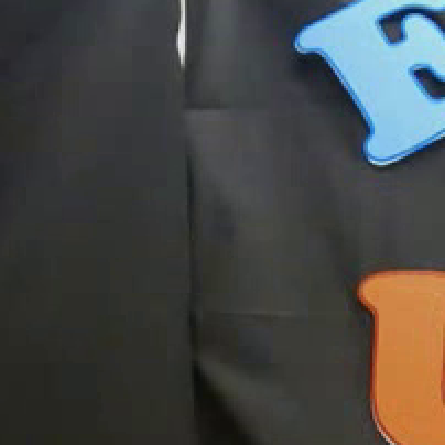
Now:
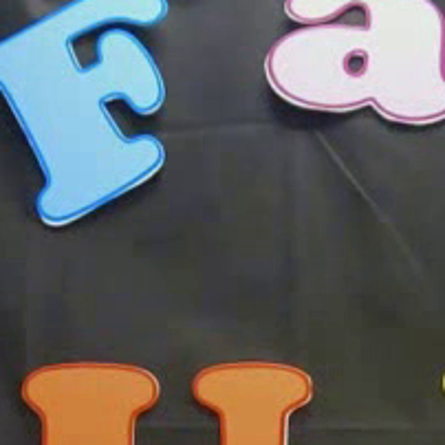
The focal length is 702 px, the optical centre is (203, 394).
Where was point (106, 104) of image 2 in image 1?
[414, 72]
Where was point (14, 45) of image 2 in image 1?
[331, 22]
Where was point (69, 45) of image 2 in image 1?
[377, 24]
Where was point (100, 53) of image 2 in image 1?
[404, 32]
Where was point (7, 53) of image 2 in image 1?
[326, 29]
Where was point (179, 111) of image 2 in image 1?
out of view
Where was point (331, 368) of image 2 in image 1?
out of view
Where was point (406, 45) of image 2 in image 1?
out of view
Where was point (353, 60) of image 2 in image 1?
out of view
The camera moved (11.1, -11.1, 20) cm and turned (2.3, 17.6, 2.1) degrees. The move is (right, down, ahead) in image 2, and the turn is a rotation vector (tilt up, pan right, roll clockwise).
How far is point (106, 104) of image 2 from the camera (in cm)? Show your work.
Match in image 1: (414, 72)
Lens distortion: too large to triangulate
Depth by eye ≈ 73.3 cm
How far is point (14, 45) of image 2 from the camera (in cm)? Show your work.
Match in image 1: (331, 22)
Lens distortion: too large to triangulate
Depth by eye ≈ 74.6 cm
